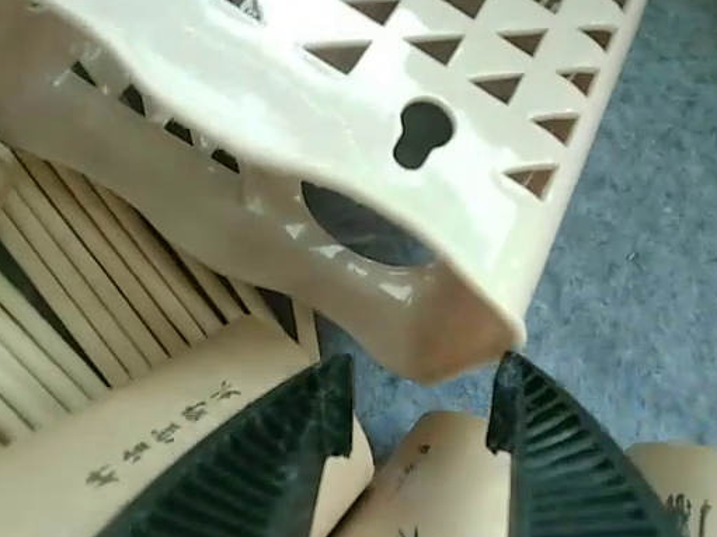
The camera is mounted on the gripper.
Q: How far away does the spot at pixel (x=587, y=438) sit from the point where this was shot, in centimetres? Answer in JSON.
A: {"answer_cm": 10.1}
Q: Determine whether the spot at pixel (x=163, y=304) is located at a distance greater than 30 centimetres from the camera. Answer in JSON.
A: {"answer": false}
Q: What's the distance from my viewpoint to the spot at pixel (x=397, y=425), in centimetres? Answer in JSON.
A: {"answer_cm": 19.6}
Q: Which of these two is further from the camera: the spot at pixel (x=291, y=501), the spot at pixel (x=716, y=83)? Answer in JSON.
A: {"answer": "spot at pixel (x=716, y=83)"}
Q: distance camera the spot at pixel (x=250, y=391)
(in centimetres) Answer in JSON.
A: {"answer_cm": 13.6}
Q: Quick one: depth of the spot at pixel (x=549, y=419), in centimetres? Answer in JSON.
A: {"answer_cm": 10.6}
Q: How much distance lies between the spot at pixel (x=291, y=501) and the spot at pixel (x=716, y=83), point to point, in centimetres? Answer in JSON.
A: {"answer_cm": 24.7}
